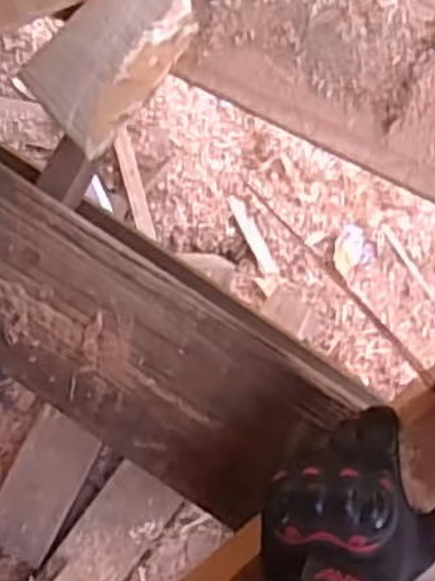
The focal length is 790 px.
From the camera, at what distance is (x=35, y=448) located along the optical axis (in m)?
1.316

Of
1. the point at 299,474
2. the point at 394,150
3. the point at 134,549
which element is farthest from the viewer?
the point at 134,549

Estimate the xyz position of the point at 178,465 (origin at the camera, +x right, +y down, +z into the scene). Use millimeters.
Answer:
(-34, 152, 678)

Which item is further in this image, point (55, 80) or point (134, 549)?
point (134, 549)

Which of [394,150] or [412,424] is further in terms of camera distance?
[394,150]

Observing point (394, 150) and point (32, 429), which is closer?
point (394, 150)

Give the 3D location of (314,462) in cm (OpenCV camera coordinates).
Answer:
(6.6, 11.7, 53.0)

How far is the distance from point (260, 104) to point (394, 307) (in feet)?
2.591

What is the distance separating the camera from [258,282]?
4.377ft

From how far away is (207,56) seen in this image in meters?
0.662

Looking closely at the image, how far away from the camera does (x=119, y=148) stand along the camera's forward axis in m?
1.305

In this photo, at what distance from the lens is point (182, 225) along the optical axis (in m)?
1.330

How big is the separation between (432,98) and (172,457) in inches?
14.49

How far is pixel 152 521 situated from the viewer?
4.230 feet

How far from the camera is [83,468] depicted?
1321mm

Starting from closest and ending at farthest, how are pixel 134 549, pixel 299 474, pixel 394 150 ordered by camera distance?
pixel 299 474, pixel 394 150, pixel 134 549

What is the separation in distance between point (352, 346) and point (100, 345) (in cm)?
71.3

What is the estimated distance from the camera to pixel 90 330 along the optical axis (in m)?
0.685

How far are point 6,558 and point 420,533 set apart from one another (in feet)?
3.268

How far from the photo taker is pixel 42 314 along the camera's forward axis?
0.691 m

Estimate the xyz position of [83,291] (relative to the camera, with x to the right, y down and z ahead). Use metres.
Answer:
(-0.117, 0.002, 0.688)

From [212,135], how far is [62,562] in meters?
0.773

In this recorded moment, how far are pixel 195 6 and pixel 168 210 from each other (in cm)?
68.0
